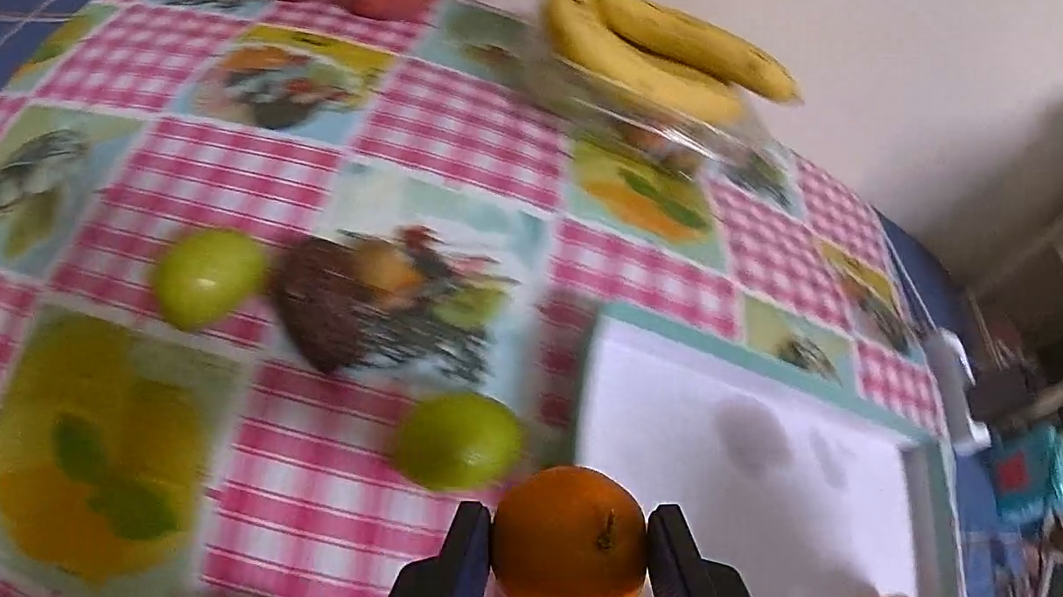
To tow the green apple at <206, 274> toward the nearer side edge of the picture, do you pull it left?

yes

After trading the spots of the green lime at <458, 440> and the green apple, which way would the green apple have moved in the picture, left or right?

right

Which of the green lime or the orange at <565, 534> could the wrist camera touch with a shorter straight move?

the orange

Flicking between left and right images of a stereo camera here, which would appear to jump more: the orange at <565, 534> or the green apple?

the orange

In a list sorted by increasing x-coordinate, would an object exactly at the image centre come before or after the white tray at <823, 495>?

before

